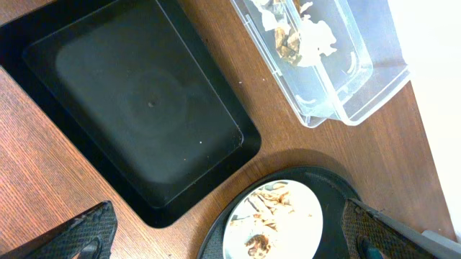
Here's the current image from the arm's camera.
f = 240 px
How far does the shallow black tray at x=106, y=58 sit to either side of the jaws? No need to be exact.
=> Left: 15 centimetres
How far in front of the tool tip does the shallow black tray at x=106, y=58 sit along the gripper's axis, ignoring sideways offset? No need to be exact.
=> 22 centimetres
